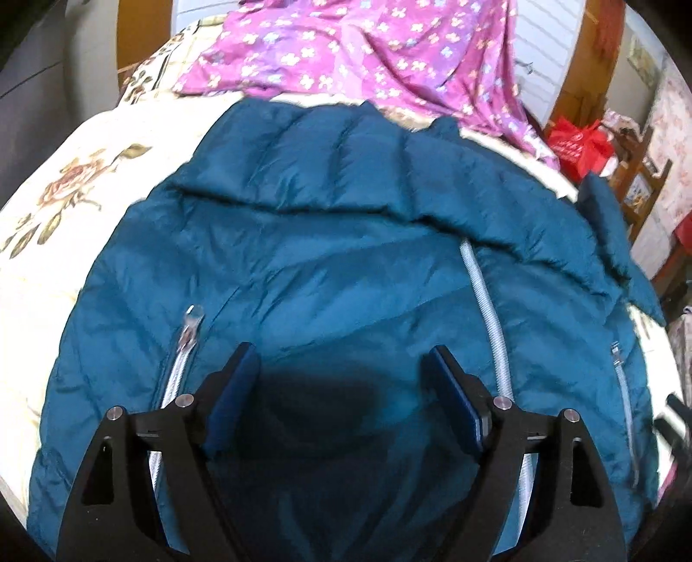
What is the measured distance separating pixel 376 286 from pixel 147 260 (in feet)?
0.461

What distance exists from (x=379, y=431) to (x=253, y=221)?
0.148 m

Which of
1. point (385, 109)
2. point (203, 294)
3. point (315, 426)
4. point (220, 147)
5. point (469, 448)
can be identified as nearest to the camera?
point (469, 448)

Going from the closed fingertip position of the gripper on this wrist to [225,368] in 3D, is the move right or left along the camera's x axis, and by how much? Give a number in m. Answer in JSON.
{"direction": "left", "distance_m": 0.043}

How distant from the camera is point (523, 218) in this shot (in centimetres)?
21.1

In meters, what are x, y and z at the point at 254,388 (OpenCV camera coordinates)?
(-0.039, 0.047, 0.108)

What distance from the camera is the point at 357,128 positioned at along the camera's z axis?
0.835ft

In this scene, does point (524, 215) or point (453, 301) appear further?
point (524, 215)

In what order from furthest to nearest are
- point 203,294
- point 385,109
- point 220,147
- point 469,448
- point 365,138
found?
point 385,109 > point 365,138 > point 220,147 > point 203,294 > point 469,448

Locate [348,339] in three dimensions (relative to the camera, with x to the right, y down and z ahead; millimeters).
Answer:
(3, 27, 124)

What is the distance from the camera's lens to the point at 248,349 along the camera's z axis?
0.100m

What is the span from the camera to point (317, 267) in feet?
0.485

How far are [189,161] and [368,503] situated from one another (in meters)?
0.267

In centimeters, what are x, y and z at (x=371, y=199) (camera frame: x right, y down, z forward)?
(2.1, -6.0, 18.6)

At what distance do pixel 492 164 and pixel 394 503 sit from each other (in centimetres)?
34.6

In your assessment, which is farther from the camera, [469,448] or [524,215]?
[524,215]

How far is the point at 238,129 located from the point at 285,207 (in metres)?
0.111

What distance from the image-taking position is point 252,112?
0.752 ft

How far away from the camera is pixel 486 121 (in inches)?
28.83

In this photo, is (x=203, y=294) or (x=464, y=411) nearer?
(x=464, y=411)

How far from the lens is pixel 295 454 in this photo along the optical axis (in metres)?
0.093

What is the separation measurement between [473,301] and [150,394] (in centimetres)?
19.1

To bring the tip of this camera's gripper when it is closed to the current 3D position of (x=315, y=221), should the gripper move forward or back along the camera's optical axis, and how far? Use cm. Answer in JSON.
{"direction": "forward", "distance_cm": 4.6}

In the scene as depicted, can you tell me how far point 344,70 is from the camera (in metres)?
0.581

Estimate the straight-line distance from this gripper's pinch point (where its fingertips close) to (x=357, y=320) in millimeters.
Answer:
17

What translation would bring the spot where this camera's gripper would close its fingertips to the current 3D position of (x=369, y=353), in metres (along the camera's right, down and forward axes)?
(0.013, -0.002, -0.011)

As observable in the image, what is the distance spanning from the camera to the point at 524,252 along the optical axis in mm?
194
